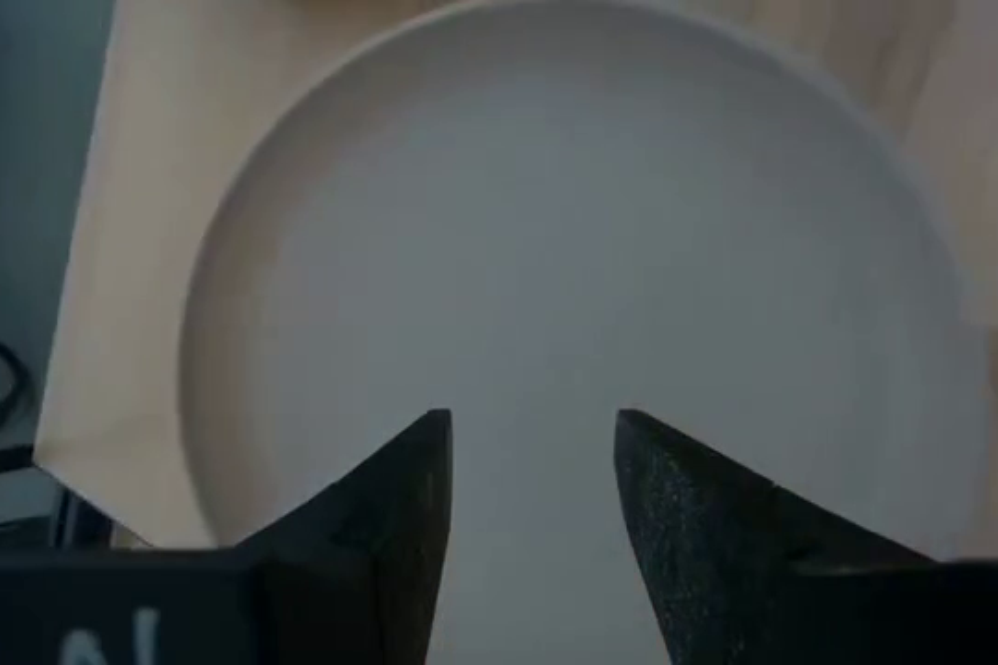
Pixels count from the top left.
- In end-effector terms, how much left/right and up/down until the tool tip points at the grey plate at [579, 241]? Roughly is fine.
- Right 18 mm and up 19 mm.
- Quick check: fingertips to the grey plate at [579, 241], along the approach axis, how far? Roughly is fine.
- 96 mm.
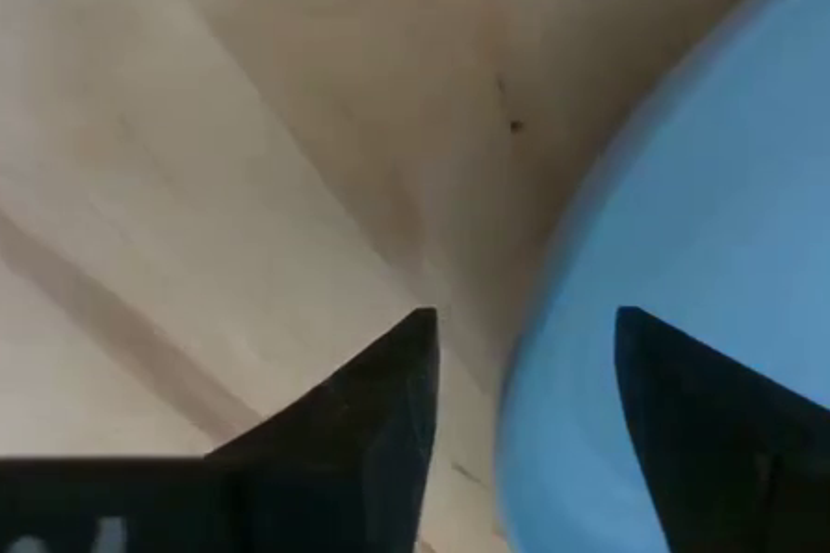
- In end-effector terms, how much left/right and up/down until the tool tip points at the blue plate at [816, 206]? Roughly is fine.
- Right 57 mm and up 17 mm.
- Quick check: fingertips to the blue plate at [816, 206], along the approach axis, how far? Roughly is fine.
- 18 mm.
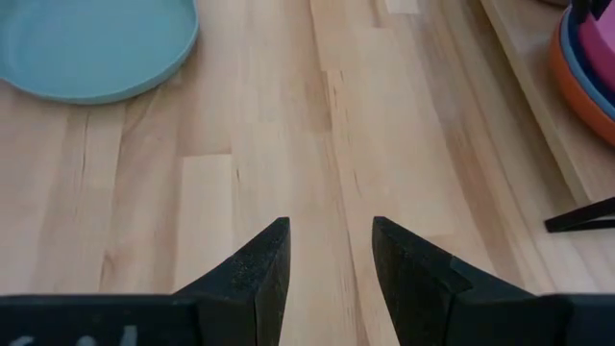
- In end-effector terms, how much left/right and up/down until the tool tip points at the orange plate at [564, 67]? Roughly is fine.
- Right 201 mm and up 49 mm.
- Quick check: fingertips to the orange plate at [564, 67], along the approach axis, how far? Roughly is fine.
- 174 mm.
